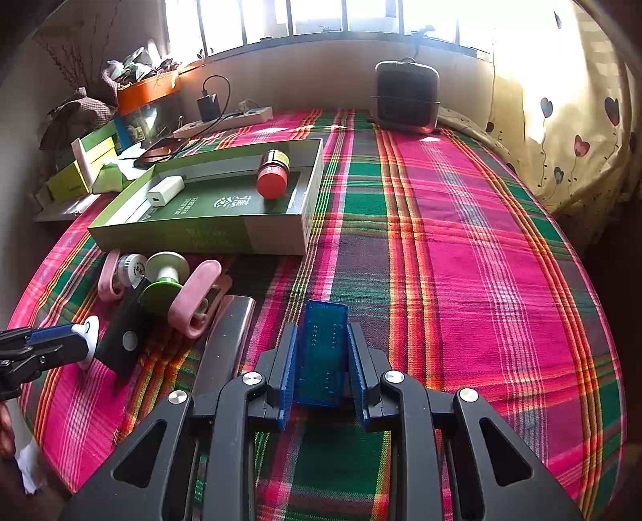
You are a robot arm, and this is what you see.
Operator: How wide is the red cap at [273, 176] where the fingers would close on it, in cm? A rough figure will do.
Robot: Around 3 centimetres across.
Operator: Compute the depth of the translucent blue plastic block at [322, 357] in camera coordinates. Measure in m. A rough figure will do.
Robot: The camera is 0.11 metres from the translucent blue plastic block at [322, 357].
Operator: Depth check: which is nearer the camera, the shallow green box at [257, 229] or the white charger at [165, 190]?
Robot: It's the shallow green box.
